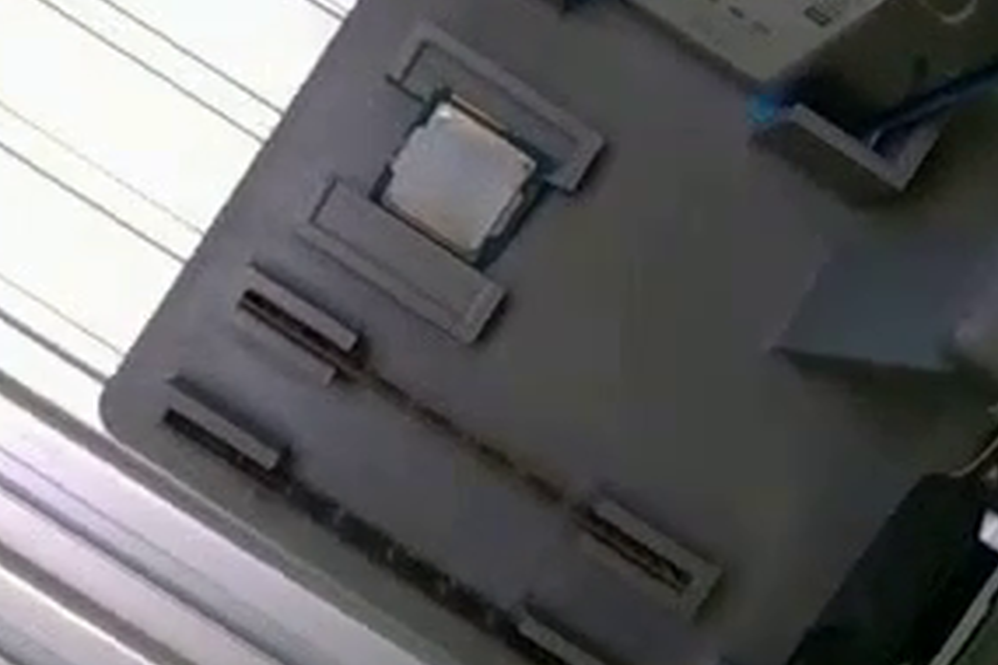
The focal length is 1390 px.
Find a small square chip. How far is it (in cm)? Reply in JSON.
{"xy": [460, 176], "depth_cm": 36.1}
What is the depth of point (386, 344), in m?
0.367
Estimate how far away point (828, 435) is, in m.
0.371
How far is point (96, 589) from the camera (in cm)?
37.7
